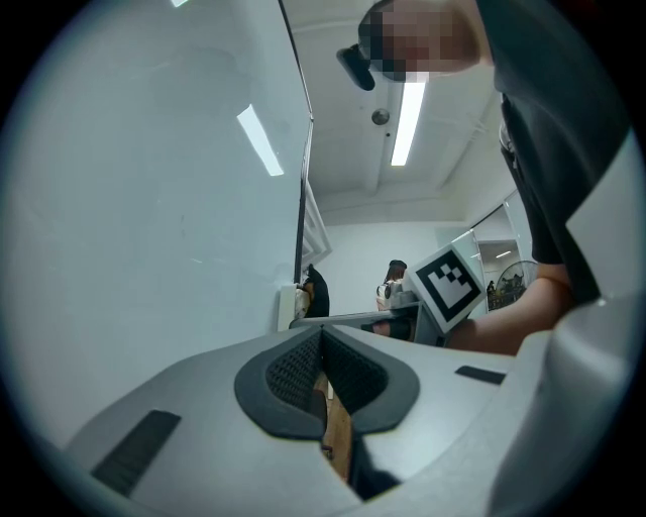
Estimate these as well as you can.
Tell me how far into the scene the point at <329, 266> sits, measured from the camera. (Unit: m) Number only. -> 2.833
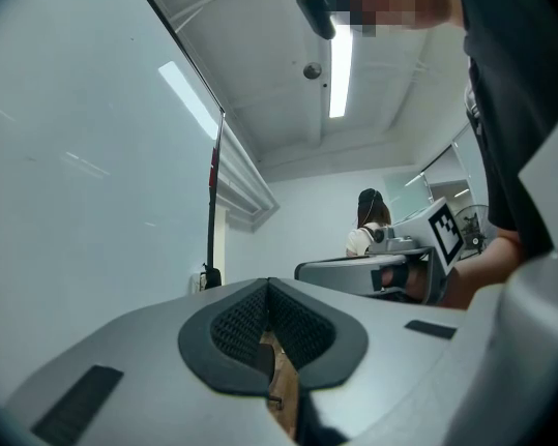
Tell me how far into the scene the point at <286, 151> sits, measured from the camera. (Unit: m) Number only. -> 3.359
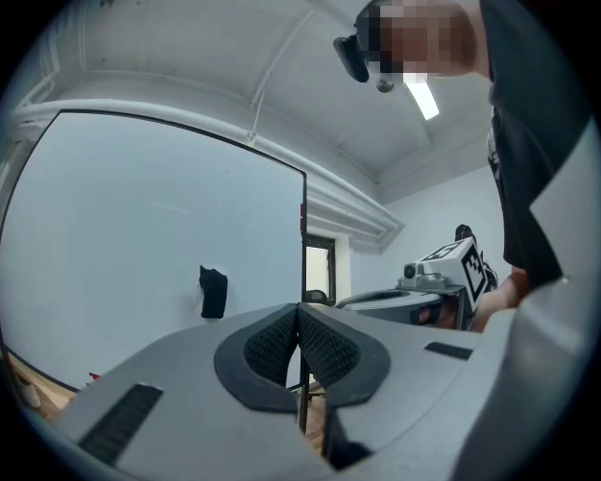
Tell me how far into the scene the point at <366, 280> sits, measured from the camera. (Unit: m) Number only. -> 2.321
